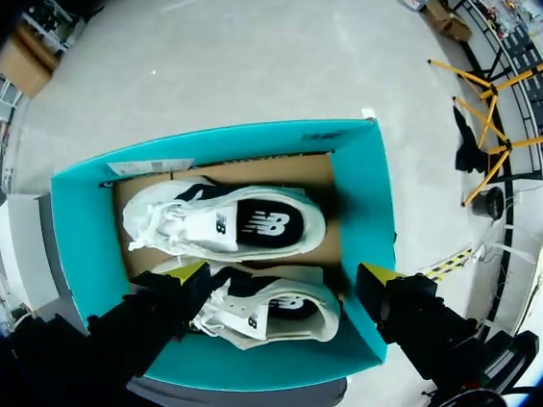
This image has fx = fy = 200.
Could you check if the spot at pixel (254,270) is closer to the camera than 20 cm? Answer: No.
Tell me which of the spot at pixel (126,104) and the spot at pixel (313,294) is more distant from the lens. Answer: The spot at pixel (126,104).
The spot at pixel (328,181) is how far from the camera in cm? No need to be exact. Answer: 30 cm.
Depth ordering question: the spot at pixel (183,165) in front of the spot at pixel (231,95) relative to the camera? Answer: Yes.
